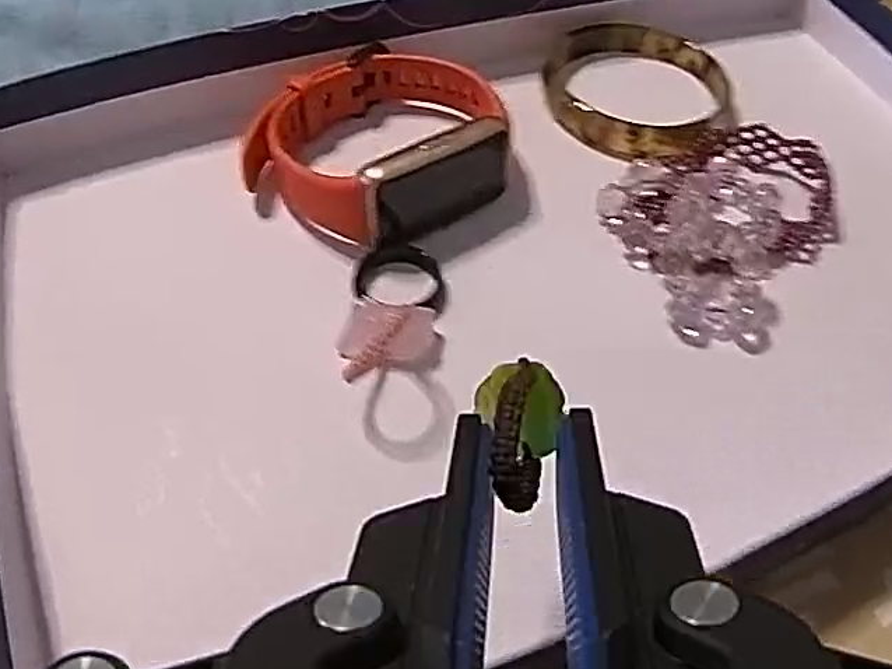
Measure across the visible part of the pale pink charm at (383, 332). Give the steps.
Actual size ~ 2.4 cm
Opposite edges: (337, 346), (437, 318)
Size in pixels = sqrt((437 - 337)**2 + (346 - 318)**2) = 104 px
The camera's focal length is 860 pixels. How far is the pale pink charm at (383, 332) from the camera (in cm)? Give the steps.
Distance from the camera = focal length * actual size / size in pixels = 860 * 2.4 / 104 = 19.8 cm
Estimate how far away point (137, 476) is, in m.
0.169
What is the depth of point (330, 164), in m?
0.244
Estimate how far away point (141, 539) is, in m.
0.159
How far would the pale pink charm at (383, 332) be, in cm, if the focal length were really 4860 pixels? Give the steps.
Distance from the camera = focal length * actual size / size in pixels = 4860 * 2.4 / 104 = 112.2 cm
